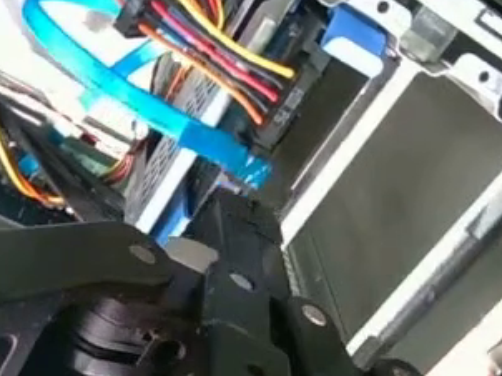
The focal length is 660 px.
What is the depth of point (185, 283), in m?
0.121
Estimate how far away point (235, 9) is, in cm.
23.3
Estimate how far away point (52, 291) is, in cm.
9.3
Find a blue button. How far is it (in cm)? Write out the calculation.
Location: (353, 34)
Edges: (328, 24), (383, 55)
Apparent size = sqrt((383 - 328)^2 + (55 - 24)^2) = 63 px
Real size ≈ 1.6 cm
Distance from the camera = focal length * real size / apparent size = 660 * 1.6 / 63 = 16.8 cm
